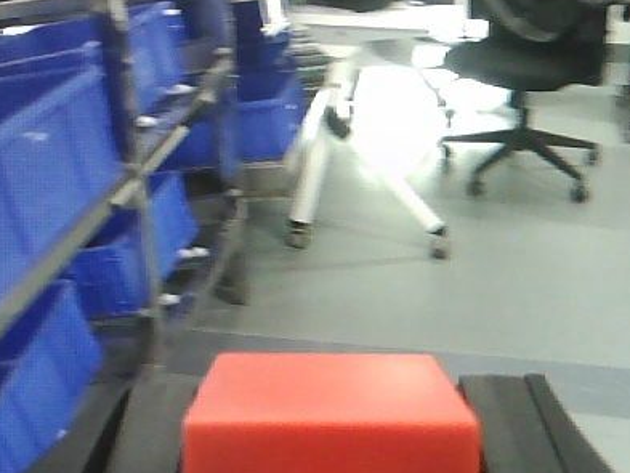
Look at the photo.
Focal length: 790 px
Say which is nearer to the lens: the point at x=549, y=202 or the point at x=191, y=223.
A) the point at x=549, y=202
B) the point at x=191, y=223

B) the point at x=191, y=223

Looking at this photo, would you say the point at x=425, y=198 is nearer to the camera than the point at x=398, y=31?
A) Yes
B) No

B) No

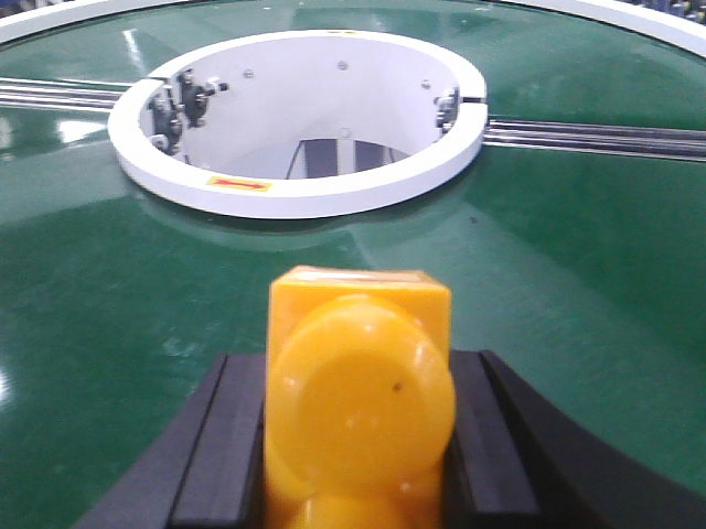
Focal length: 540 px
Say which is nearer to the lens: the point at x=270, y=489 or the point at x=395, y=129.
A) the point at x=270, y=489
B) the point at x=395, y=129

A) the point at x=270, y=489

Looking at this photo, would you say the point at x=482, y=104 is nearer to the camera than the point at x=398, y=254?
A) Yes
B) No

B) No

